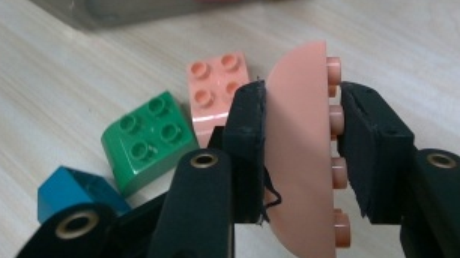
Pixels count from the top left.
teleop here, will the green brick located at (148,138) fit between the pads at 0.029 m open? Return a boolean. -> false
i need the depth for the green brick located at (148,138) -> 0.158 m
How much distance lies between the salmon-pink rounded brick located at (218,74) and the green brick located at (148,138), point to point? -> 0.047 m
